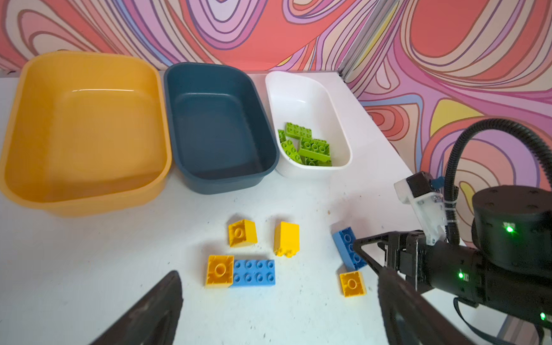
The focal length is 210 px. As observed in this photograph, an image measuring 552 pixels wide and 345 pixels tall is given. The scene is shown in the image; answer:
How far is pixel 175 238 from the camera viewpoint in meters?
0.310

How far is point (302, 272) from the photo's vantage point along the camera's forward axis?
34.9 centimetres

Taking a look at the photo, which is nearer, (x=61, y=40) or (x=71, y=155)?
(x=71, y=155)

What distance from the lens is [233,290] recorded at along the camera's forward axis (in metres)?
0.305

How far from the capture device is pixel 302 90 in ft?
1.739

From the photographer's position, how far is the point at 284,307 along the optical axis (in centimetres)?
31.7

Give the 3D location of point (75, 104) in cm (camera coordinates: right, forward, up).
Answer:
(-33.0, 34.8, 10.5)

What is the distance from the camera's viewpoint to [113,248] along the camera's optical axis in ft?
0.924

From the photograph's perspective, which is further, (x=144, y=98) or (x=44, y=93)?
(x=144, y=98)

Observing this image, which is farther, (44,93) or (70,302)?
(44,93)

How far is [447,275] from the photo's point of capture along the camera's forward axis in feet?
0.827

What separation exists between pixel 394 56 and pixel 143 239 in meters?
0.737

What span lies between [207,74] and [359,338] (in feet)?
1.658

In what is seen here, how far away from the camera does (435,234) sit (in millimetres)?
284

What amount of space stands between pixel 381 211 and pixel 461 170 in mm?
264

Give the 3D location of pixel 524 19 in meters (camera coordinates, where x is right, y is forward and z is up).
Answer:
(0.478, 0.392, 0.276)

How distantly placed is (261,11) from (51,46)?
399 millimetres

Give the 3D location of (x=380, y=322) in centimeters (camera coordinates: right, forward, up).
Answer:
(17.0, 35.3, -22.6)

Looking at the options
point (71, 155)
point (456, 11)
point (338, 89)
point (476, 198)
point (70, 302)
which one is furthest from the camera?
point (338, 89)

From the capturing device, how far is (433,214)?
0.287 metres

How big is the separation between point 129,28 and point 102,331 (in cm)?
45.2

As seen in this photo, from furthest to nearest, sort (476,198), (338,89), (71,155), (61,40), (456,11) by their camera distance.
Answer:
1. (338,89)
2. (456,11)
3. (61,40)
4. (71,155)
5. (476,198)

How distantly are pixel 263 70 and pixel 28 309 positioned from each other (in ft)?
1.971
